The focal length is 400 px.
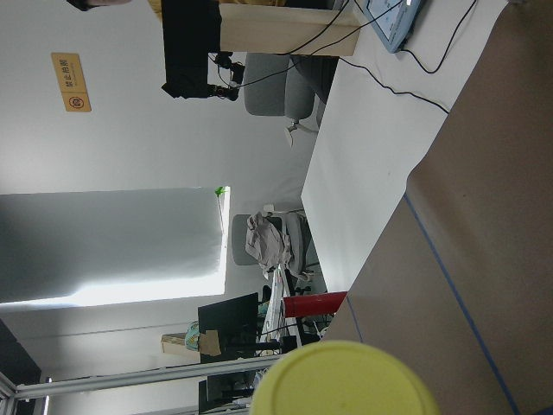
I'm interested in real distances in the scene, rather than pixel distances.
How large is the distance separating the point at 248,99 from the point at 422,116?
164.7 cm

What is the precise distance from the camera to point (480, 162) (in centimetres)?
56.0

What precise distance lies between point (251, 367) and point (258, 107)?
1.605 meters

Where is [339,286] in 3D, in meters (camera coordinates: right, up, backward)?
(0.213, -0.279, -1.385)

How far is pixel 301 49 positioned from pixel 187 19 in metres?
0.323

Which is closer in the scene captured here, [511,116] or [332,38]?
[511,116]

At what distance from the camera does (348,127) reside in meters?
1.248

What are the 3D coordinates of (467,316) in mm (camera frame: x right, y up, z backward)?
(287, -167, -604)

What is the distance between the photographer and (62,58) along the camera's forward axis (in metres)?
2.353

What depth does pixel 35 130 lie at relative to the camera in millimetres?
2676

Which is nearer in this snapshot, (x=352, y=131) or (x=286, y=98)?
(x=352, y=131)

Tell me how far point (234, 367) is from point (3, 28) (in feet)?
7.290

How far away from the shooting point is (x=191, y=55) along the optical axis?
111.3 centimetres

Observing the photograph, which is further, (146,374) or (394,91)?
(146,374)

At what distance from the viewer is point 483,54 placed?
544 millimetres

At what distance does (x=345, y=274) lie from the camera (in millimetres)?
1325

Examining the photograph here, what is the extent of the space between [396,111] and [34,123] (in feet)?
8.348

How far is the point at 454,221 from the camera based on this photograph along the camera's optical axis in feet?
2.040

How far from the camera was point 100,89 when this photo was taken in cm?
254.1

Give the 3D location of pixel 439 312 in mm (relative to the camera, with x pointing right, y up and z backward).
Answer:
(272, -179, -671)

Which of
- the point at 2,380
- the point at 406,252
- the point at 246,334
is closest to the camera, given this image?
the point at 406,252

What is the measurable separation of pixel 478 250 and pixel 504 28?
297mm

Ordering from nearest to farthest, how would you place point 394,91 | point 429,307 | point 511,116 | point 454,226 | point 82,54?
point 511,116, point 454,226, point 429,307, point 394,91, point 82,54
